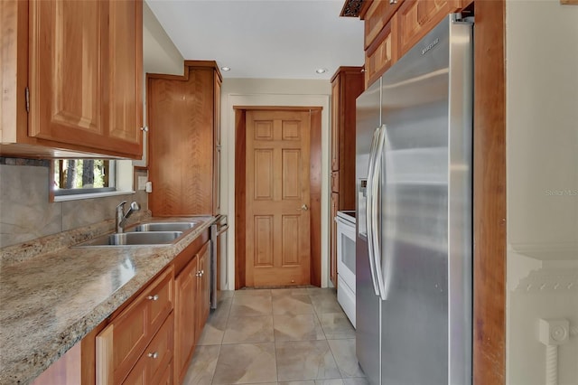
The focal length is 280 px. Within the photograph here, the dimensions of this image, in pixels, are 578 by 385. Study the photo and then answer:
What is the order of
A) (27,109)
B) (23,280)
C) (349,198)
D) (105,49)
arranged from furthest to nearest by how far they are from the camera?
(349,198), (105,49), (23,280), (27,109)

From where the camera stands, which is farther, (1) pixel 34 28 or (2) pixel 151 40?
(2) pixel 151 40

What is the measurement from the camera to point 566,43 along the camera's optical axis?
805 mm

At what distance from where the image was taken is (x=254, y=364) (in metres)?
1.91

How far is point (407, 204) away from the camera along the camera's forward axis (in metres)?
1.11

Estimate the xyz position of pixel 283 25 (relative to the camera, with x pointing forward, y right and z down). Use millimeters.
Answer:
(2074, -44, -1242)

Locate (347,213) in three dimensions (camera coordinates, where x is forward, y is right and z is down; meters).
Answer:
(2.61, 0.55, 0.20)

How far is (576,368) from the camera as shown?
0.82 metres

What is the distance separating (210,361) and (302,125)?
2530 millimetres

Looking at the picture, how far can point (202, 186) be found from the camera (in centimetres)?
271

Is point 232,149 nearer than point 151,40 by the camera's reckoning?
No

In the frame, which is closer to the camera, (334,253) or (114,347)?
(114,347)

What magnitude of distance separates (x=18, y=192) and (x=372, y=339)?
1820 mm

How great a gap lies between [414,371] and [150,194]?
246cm

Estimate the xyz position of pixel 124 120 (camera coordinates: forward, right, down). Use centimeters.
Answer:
(129, -77, -33)

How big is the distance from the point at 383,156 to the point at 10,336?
1320mm

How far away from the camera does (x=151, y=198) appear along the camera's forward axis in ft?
8.63

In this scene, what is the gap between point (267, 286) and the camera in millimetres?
3355

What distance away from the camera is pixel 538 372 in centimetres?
81

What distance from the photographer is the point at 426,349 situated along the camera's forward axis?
1.03 meters

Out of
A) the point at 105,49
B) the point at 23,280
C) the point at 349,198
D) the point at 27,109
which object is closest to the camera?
the point at 27,109

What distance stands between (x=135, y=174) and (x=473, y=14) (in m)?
2.40

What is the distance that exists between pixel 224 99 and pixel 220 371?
260 cm
